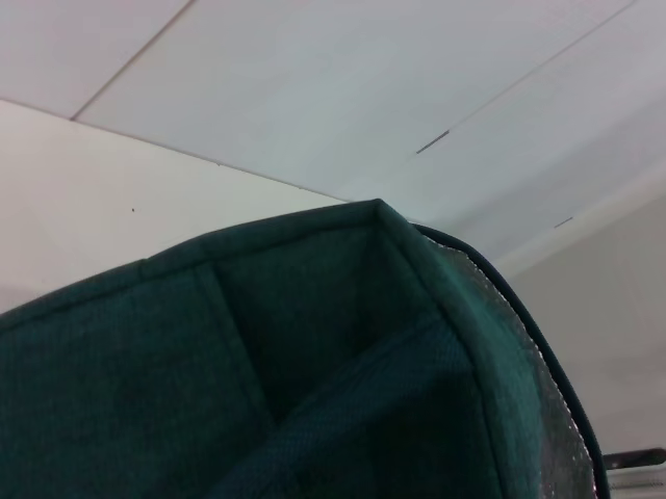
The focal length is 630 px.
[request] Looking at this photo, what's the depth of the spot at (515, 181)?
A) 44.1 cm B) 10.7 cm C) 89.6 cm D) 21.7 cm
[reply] C) 89.6 cm
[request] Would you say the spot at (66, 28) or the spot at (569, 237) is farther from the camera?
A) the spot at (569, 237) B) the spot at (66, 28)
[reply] A) the spot at (569, 237)
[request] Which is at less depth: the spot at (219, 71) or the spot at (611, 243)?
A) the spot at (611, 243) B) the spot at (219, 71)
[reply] B) the spot at (219, 71)
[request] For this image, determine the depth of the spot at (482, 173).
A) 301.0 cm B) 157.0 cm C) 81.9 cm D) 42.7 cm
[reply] C) 81.9 cm
